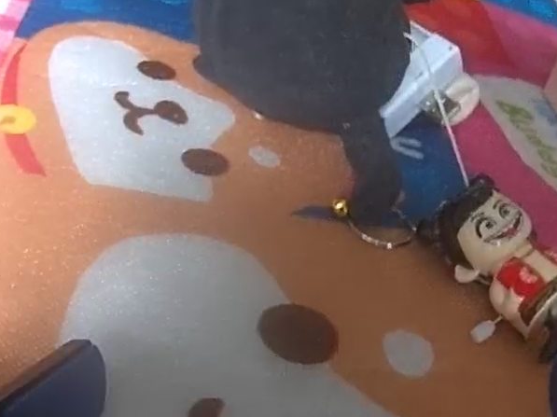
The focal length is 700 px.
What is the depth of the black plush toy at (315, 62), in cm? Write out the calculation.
Physical size ≈ 8.0 cm
Edges: (198, 42), (402, 78)
Size in the image = √((402 − 198)² + (78 − 42)²) = 207 px
Depth = focal length × physical size / size in the image = 700 × 8.0 / 207 = 27.1 cm
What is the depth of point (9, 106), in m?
0.233
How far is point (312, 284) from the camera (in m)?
0.210
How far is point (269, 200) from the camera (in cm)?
23.8
